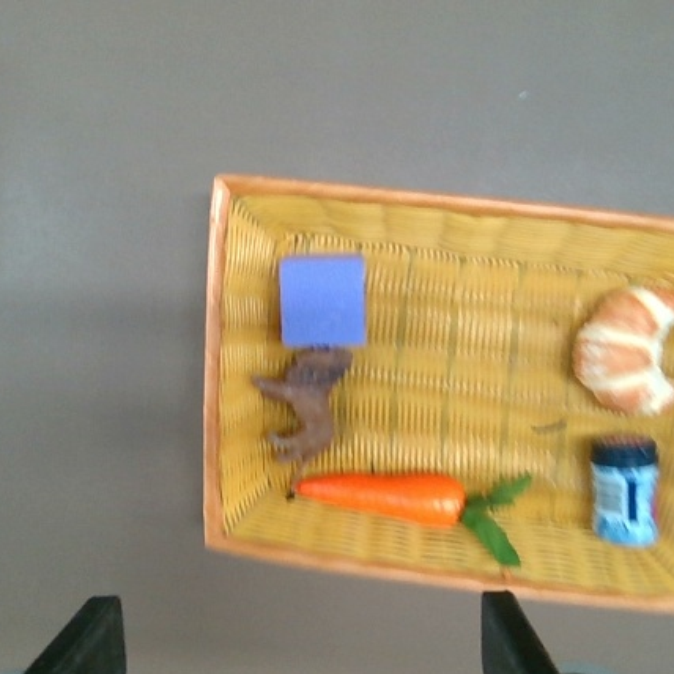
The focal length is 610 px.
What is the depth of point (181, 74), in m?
0.479
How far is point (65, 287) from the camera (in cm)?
51.2
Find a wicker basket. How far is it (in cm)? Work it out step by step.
Position in the image: (484, 287)
Endpoints: (458, 587), (499, 200)
Apparent span = √((499 - 458)² + (587 - 200)²) = 389 px
Real span ≈ 28.9 cm
Distance from the camera = focal length × real span / apparent span = 610 × 28.9 / 389 = 45.3 cm
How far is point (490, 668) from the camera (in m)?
0.141
